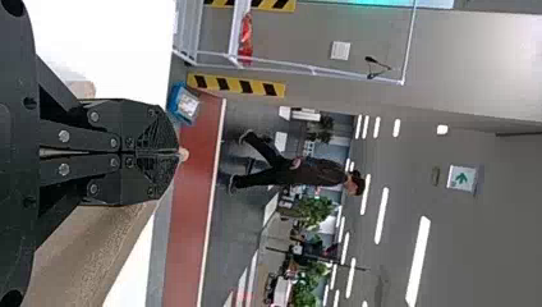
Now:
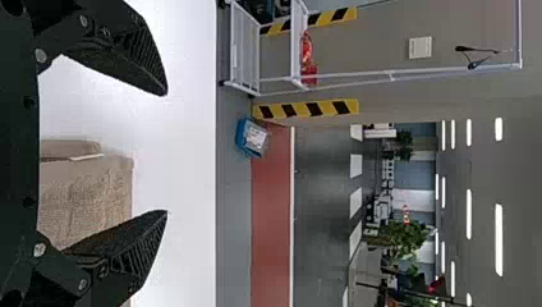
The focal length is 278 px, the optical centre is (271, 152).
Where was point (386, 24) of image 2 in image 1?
[318, 24]
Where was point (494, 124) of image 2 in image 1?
[394, 124]
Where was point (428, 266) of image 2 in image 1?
[329, 237]
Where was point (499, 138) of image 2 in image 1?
[395, 135]
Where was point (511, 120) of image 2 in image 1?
[406, 123]
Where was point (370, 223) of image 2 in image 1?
[285, 196]
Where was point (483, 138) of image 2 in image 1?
[386, 134]
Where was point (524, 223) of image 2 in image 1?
[399, 203]
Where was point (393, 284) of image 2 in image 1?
[298, 251]
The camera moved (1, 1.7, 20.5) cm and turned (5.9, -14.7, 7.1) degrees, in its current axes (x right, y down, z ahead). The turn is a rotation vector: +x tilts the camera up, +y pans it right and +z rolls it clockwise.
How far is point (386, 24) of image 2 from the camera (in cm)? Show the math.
Match in image 1: (318, 24)
Lens distortion: small
With the camera's turn undone = (318, 24) rotated by (-5.9, 14.7, -7.1) degrees = (377, 40)
Parallax in y = 40 - 24 = 16 px
Pixels from centre = 40 - 152 = -112 px
Depth = (focal length × move down - pixels from centre × move ahead) / parallax = (278 × 1.7 - (-112) × 20.5) / 16 = (472.6 - (-2296)) / 16 = 2768.6 / 16 = 173.0 cm
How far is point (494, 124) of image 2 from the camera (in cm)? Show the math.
Match in image 1: (394, 124)
Lens distortion: small
With the camera's turn undone = (394, 124) rotated by (-5.9, 14.7, -7.1) degrees = (487, 128)
Parallax in x = 487 - 494 = -7 px, too small to triangulate
Depth by eye ≈ 530.5 cm
